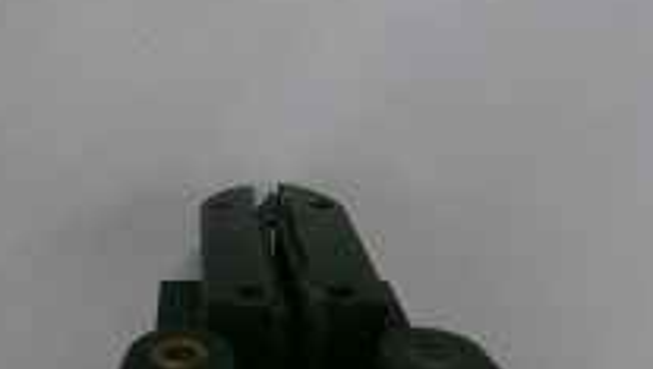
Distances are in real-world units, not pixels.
Length of the straight line joining point (597, 111) and point (484, 86)? Tell me briefly.
=> It comes to 21 mm.
Given point (597, 111) and point (42, 288), return the one closer to the camera. Tell me briefly.
=> Closer: point (42, 288)
Is point (216, 77) less than 80 mm away from where the picture was taken? Yes or no?
=> No
depth of point (427, 282)
Tell me briefly.
=> That's 119 mm.
Determine whether point (405, 140) is positioned at a distance of less than 200 mm from the camera. Yes or no?
=> Yes
Tell me how far into the scene point (77, 143) sits, measured from the camera. Tell me briefly.
=> Somewhere near 107 mm.
Give me the range from the camera to point (484, 86). Tell me briefly.
=> About 127 mm.
